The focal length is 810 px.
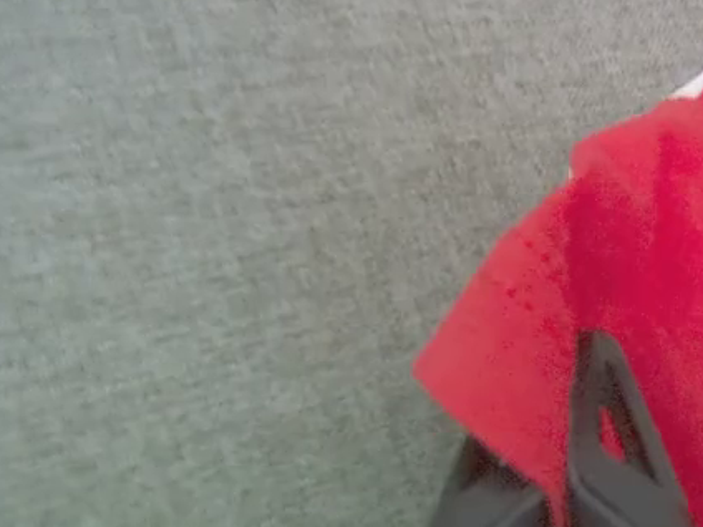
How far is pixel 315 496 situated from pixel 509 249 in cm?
3.9

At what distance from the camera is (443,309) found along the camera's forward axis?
115mm

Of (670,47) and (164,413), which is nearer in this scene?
(164,413)

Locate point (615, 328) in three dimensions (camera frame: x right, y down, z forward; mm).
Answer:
(35, 9, 107)

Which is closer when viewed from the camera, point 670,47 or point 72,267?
point 72,267

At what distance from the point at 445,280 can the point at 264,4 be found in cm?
4.8

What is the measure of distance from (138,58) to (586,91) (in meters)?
0.07

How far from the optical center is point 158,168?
0.12 m

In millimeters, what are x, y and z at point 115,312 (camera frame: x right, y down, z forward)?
(-27, 6, 109)

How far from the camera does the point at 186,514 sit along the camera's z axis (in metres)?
0.10

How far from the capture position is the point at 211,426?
4.17 inches

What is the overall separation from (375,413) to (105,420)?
0.03 meters

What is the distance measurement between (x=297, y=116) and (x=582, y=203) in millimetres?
41

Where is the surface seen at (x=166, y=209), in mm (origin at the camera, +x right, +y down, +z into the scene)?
(-22, -7, 114)

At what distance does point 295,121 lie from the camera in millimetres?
121

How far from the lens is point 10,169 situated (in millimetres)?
113

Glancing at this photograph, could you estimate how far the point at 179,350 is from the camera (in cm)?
10.8

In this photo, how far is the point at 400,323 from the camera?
113 millimetres

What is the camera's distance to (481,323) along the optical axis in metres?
0.10

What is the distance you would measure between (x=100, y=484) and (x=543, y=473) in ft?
0.17

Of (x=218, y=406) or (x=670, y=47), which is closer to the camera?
(x=218, y=406)
